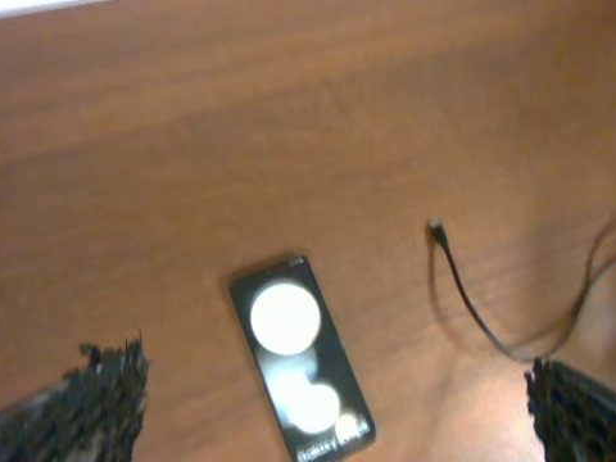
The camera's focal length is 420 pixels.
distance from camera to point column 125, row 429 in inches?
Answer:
3.6 inches
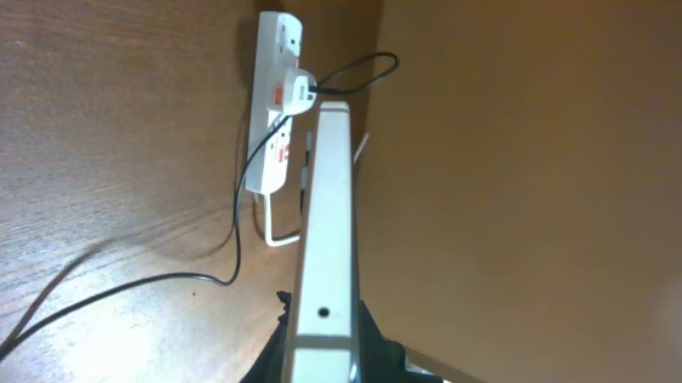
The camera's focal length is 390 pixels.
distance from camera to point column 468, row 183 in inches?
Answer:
29.5 inches
